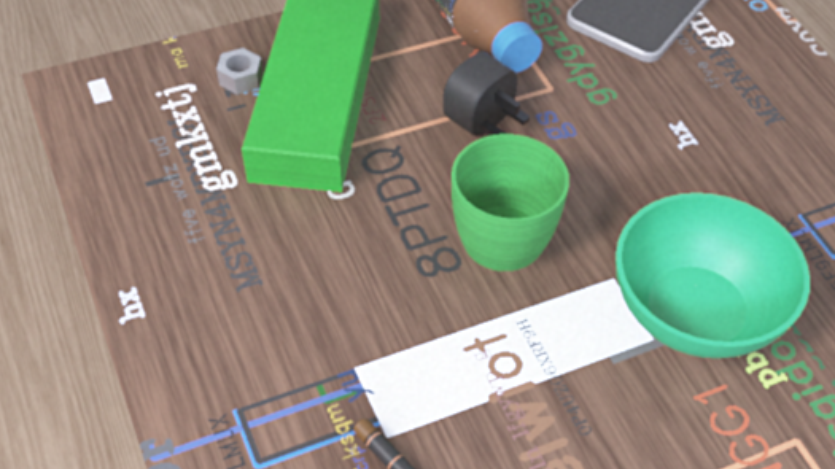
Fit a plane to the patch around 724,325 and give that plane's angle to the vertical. 89°
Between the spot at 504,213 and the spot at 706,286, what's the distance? 0.128 m
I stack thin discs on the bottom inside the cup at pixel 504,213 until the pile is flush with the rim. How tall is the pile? 0.052 m
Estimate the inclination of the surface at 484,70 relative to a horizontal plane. 0°
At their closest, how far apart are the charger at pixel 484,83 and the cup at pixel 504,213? 0.041 m
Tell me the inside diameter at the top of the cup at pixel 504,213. 0.061 m
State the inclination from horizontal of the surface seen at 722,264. 39°
